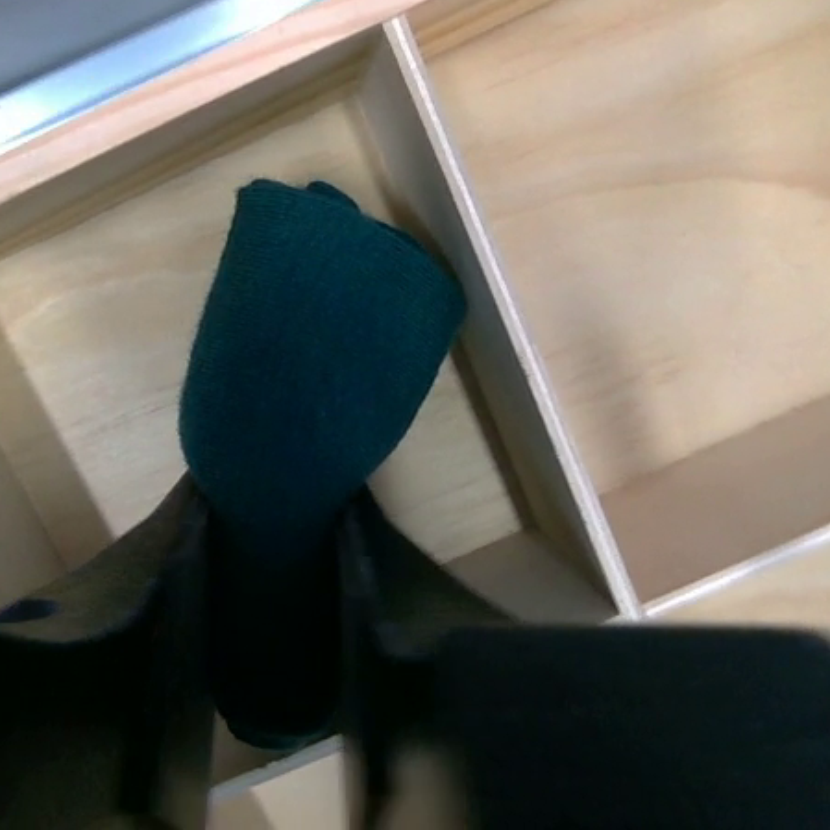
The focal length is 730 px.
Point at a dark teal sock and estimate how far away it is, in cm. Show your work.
Position in the image: (329, 320)
Endpoints: (216, 705), (362, 216)
Size in pixels = √((362 − 216)² + (705 − 216)²) = 510 px
True size ≈ 8.3 cm
Depth = focal length × true size / size in pixels = 730 × 8.3 / 510 = 11.9 cm
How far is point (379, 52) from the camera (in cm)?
11.9
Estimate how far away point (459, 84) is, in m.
0.150
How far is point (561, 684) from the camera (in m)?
0.032
